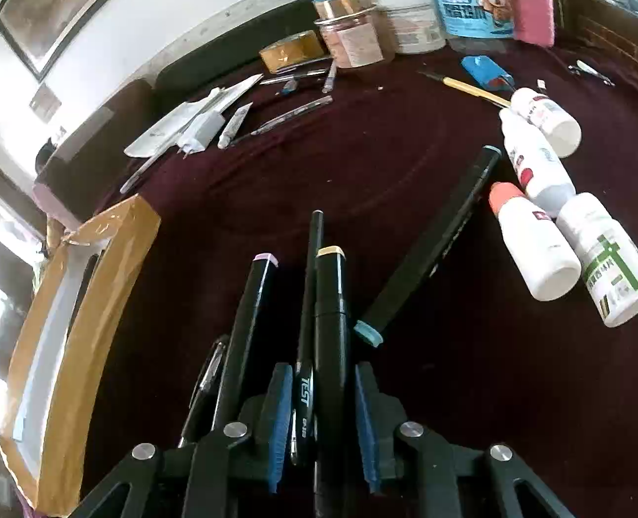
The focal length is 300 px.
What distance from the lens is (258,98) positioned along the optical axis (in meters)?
0.403

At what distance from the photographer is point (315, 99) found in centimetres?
31.6

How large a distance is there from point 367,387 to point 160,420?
0.137 metres

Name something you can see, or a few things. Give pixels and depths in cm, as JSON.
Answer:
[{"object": "tan-capped black marker", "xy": [331, 348], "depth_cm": 11.5}, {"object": "purple-capped marker", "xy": [250, 323], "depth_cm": 14.1}, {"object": "tape roll", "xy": [292, 52], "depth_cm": 43.4}, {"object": "blue-capped marker", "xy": [435, 239], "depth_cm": 13.8}, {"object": "thin black pen", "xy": [314, 259], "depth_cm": 15.4}]

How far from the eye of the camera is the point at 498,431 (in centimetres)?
8.9

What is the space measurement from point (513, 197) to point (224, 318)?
17.5cm

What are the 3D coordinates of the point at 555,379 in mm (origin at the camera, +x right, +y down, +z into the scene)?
(99, 46, 90)

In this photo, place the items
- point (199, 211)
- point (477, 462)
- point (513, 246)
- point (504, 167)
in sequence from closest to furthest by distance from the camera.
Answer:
point (477, 462) < point (513, 246) < point (504, 167) < point (199, 211)

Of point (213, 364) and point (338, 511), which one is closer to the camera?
point (338, 511)

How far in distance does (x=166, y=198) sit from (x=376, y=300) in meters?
0.290

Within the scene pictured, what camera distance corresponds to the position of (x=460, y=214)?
0.466 ft

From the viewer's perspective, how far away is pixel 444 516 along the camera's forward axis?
0.136 ft

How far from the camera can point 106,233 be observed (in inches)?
12.48

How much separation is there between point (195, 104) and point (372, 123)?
49.9 centimetres

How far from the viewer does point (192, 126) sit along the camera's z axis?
1.212 ft

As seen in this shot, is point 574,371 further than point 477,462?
Yes

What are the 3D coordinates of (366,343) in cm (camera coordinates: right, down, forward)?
(2.1, 3.8, 13.1)

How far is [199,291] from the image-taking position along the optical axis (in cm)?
19.9
